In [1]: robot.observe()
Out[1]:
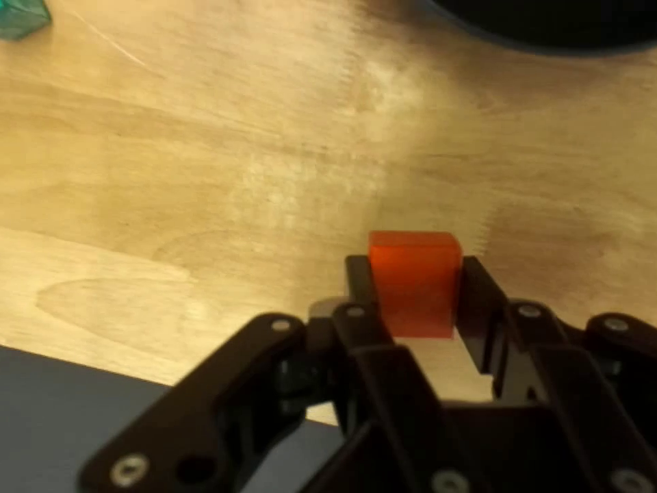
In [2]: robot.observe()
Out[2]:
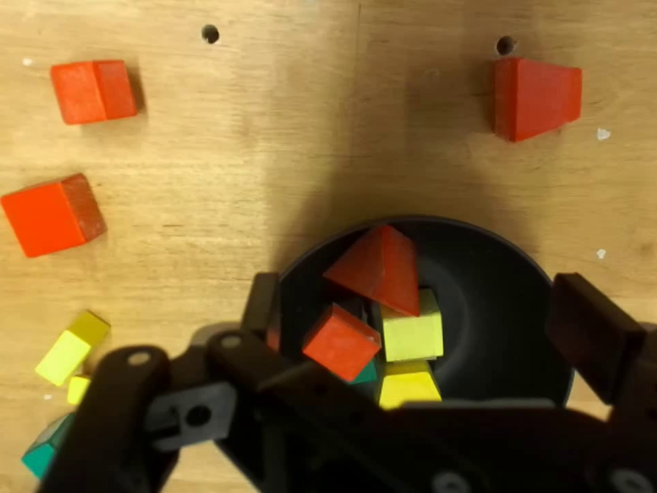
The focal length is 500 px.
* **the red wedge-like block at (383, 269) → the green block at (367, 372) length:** 0.07 metres.
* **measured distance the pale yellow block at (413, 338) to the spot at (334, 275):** 0.06 metres.
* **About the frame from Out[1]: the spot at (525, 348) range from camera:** 0.11 metres.
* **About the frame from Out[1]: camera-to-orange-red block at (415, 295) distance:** 0.16 metres.
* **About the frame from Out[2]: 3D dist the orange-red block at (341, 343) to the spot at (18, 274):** 0.21 metres.
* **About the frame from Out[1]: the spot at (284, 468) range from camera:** 0.29 metres.
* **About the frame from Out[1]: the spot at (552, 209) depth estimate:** 0.24 metres.
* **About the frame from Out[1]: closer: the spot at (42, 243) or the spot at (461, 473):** The spot at (461, 473).
